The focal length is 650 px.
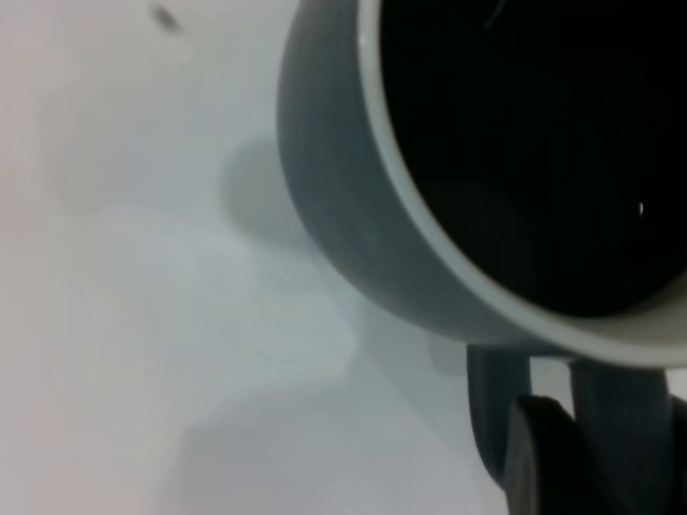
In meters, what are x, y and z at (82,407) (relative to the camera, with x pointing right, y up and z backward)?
(-0.069, -0.039, -0.177)

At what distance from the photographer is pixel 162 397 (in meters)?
0.181

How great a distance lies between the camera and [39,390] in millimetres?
175

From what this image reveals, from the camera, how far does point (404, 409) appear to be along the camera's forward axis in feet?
0.634

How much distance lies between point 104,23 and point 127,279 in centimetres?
6.8

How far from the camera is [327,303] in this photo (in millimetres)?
187

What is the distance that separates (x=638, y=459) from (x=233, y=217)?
11.5 cm

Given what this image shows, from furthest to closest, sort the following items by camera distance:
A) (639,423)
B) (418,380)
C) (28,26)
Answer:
(418,380) > (28,26) > (639,423)

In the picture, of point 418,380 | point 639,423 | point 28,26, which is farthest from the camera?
point 418,380

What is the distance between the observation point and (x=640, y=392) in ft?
0.385

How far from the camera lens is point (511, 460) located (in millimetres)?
120

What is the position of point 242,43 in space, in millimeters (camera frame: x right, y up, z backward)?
(-26, 60, -179)

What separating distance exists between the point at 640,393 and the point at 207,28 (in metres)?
0.138

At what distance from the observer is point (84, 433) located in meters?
0.178

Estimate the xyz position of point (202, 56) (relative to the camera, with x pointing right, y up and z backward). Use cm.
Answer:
(-3.6, 5.6, -17.7)

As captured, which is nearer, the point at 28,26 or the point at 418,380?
the point at 28,26

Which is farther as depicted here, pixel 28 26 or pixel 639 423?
pixel 28 26

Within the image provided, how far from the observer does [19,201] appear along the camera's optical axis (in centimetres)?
17.1

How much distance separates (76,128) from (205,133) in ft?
0.108

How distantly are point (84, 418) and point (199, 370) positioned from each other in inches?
1.28

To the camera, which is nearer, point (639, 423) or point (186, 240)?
point (639, 423)

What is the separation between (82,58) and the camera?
172mm

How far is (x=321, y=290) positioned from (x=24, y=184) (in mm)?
83
